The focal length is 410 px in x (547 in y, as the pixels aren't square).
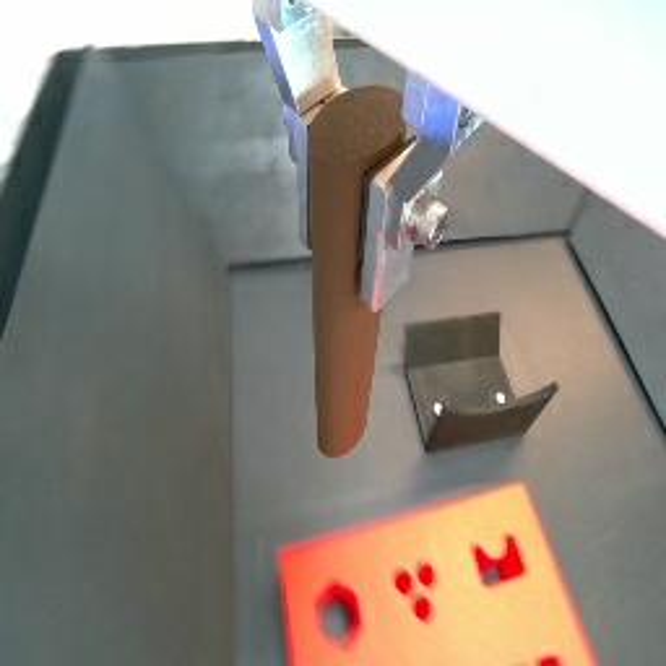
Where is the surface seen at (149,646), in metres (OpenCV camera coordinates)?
(-0.126, 0.167, 0.289)

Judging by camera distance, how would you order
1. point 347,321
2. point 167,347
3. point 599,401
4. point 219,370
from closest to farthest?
point 347,321
point 167,347
point 219,370
point 599,401

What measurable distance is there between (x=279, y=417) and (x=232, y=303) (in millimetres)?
138

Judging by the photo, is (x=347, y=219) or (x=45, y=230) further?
(x=45, y=230)

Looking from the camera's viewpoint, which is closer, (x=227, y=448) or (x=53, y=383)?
(x=53, y=383)

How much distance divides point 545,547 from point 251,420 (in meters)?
0.30

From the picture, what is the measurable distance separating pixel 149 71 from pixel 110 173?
5.42 inches

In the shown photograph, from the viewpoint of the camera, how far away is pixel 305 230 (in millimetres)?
143

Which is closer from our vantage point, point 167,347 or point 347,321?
point 347,321

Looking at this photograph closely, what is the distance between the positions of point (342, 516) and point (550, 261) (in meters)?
0.41

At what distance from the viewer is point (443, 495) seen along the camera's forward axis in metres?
0.42

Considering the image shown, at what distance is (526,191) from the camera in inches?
22.90

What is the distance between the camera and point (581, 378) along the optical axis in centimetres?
49.5

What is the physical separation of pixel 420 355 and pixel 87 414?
1.115 ft

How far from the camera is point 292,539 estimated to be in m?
0.39

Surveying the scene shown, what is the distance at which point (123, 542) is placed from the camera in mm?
300

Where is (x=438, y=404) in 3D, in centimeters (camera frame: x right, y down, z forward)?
(12.6, 5.7, 45.4)

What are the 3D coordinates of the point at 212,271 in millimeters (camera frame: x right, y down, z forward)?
(-140, -59, 503)

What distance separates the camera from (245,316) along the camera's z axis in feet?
1.68

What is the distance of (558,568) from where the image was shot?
0.39 meters

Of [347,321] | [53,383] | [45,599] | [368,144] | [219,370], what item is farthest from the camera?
[219,370]

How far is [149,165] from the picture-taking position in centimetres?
47.5

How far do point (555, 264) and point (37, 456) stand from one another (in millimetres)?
625
